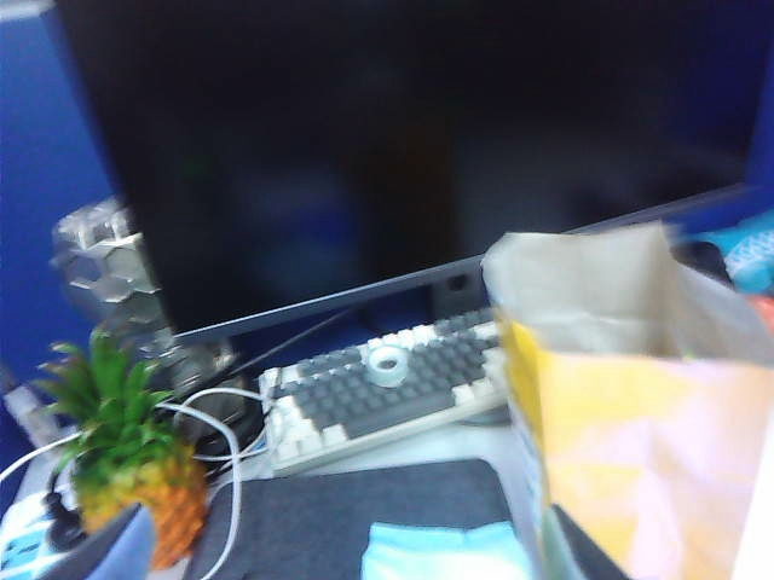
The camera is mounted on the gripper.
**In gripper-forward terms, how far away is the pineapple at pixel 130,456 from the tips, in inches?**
10.1 inches

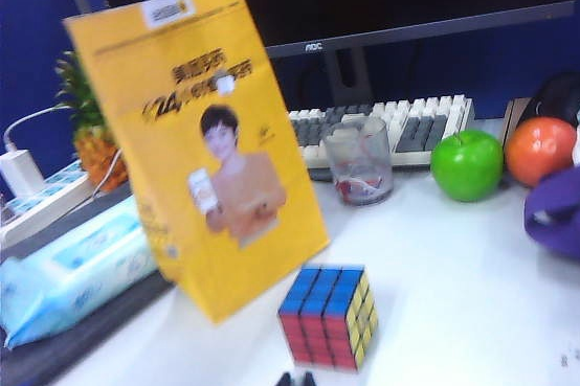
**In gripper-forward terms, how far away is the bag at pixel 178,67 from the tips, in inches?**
12.7 inches

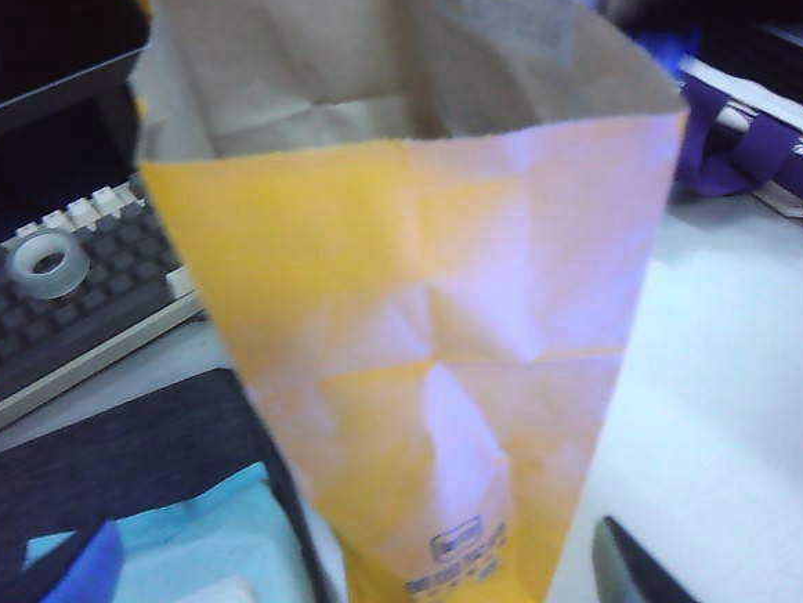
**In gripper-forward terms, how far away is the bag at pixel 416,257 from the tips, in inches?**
1.9 inches

